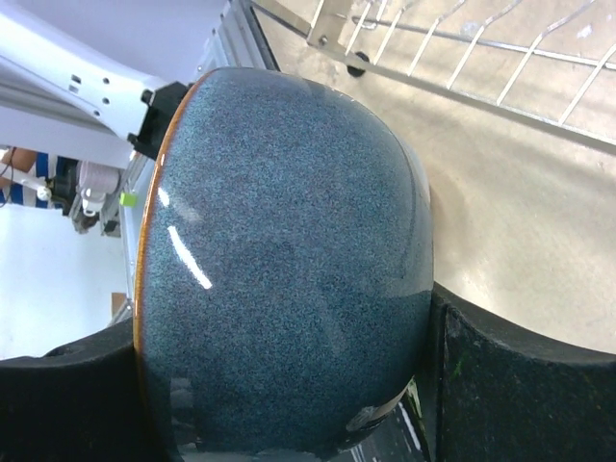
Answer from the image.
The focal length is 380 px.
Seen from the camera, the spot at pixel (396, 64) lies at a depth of 34.4 cm.
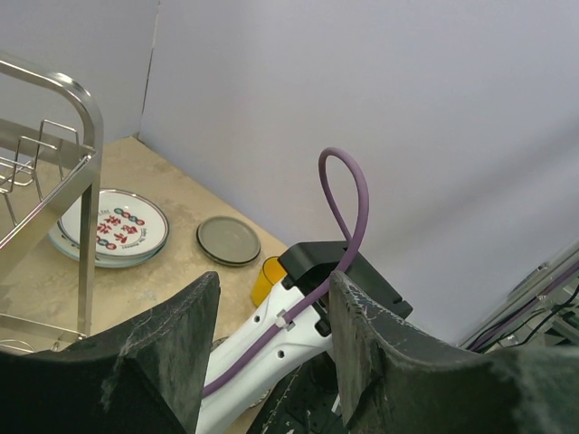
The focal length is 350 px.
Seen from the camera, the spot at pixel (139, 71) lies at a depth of 90.3 cm.
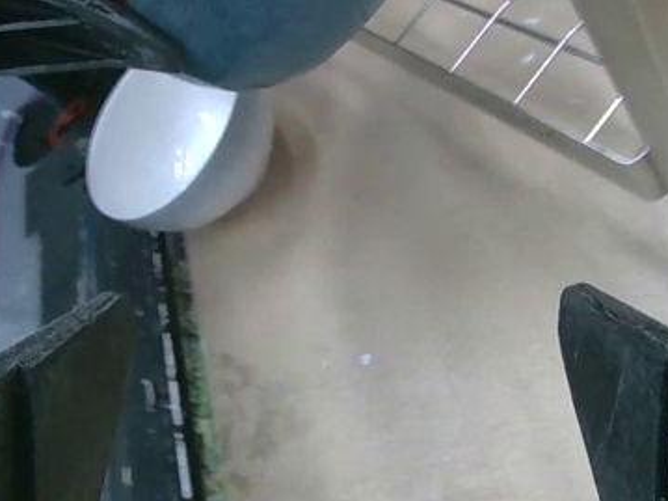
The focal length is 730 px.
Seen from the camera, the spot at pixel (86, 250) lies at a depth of 50.3 cm.
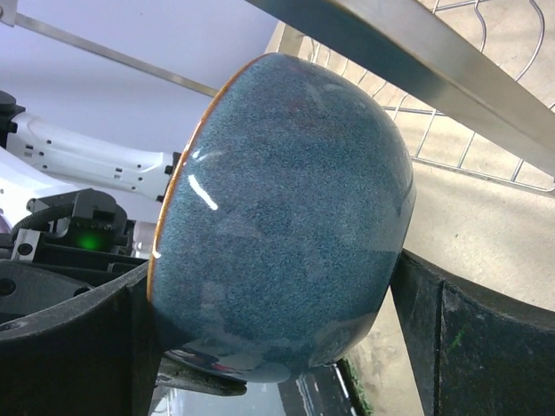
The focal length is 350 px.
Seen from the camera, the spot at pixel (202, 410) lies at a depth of 62.8 cm.
